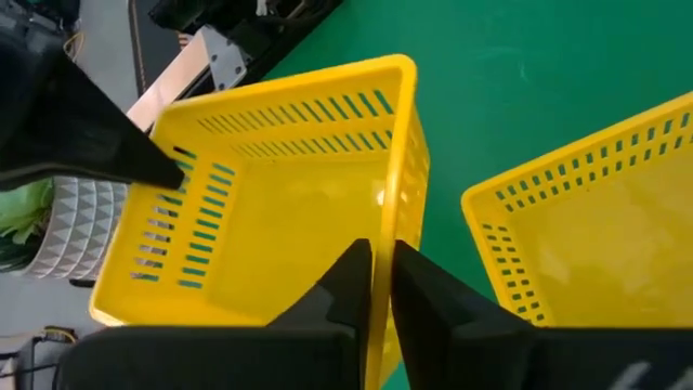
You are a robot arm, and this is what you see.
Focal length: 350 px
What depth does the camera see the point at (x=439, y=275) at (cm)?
Roughly 8 centimetres from the viewpoint.
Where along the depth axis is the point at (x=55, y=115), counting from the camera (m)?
The depth is 0.15 metres.
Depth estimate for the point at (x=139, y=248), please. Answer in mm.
It's roughly 173 millimetres from the lens.
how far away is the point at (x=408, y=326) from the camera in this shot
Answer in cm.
It's about 9 centimetres away.
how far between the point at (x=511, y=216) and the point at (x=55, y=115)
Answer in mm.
I get 245 millimetres.
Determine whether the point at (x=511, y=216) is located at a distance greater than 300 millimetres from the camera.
no
